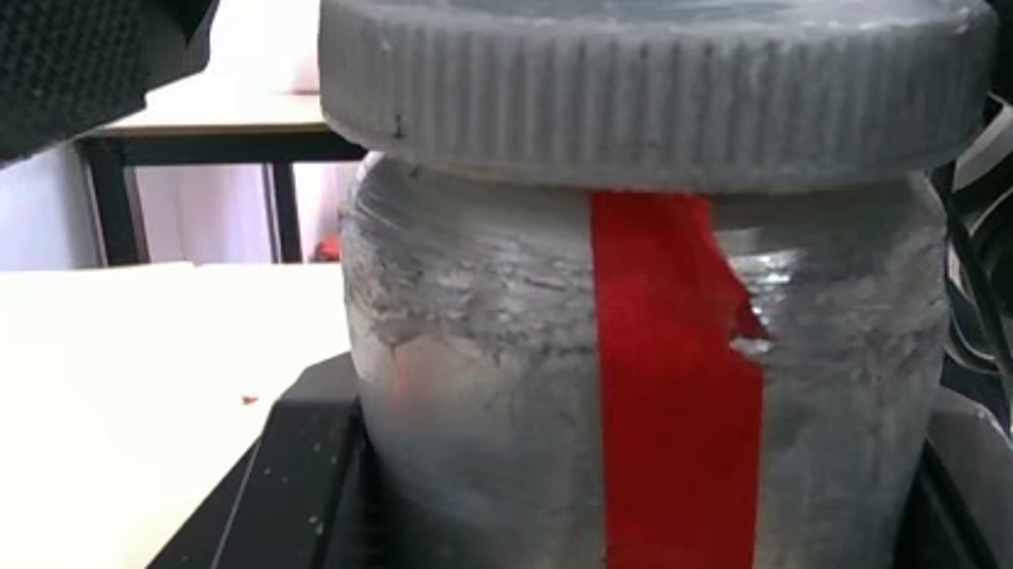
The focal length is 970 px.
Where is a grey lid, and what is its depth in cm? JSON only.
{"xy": [591, 76], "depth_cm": 5.5}
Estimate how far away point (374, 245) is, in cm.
6.7
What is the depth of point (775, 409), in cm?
6.1
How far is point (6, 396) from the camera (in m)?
0.482
